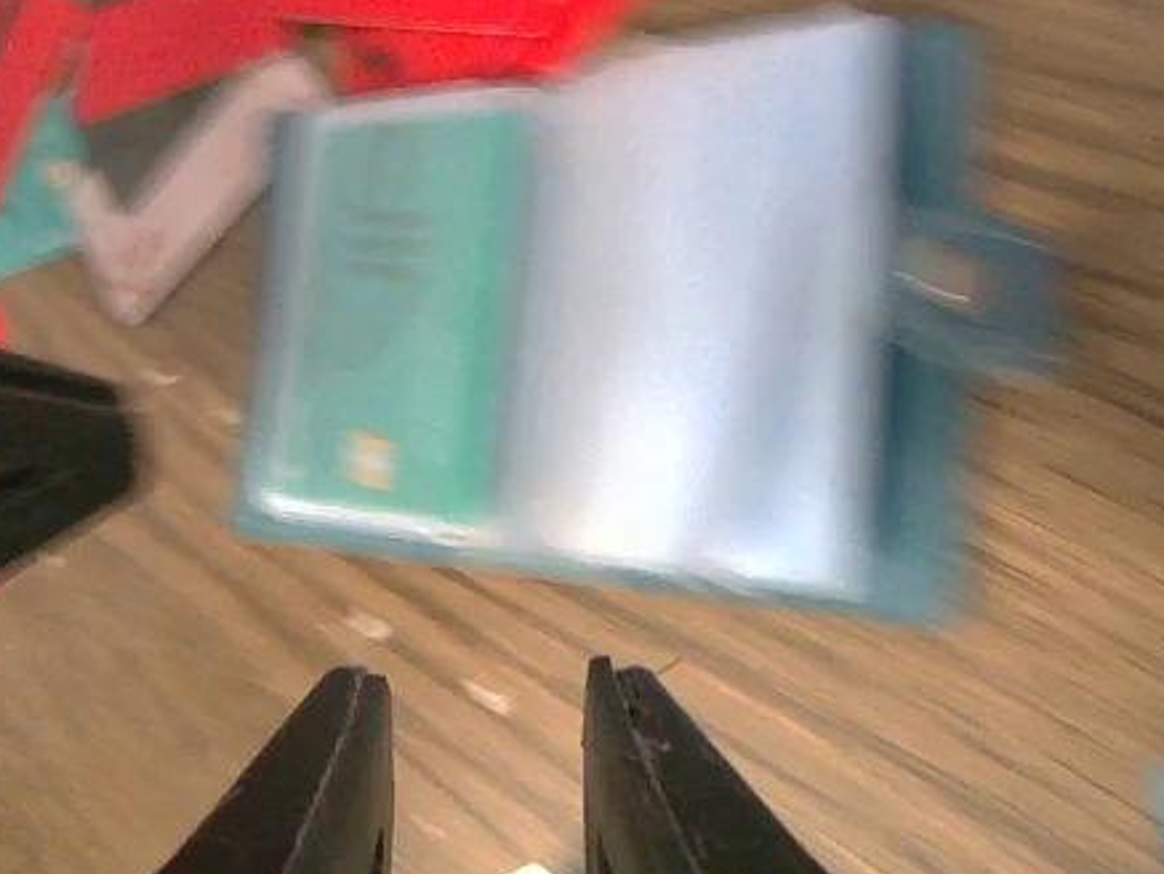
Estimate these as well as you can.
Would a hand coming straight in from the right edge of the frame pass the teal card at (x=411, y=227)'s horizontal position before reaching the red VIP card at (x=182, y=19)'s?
Yes
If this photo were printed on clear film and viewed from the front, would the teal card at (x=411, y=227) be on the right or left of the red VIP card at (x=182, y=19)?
Right
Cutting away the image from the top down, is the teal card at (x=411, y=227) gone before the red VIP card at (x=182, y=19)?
No
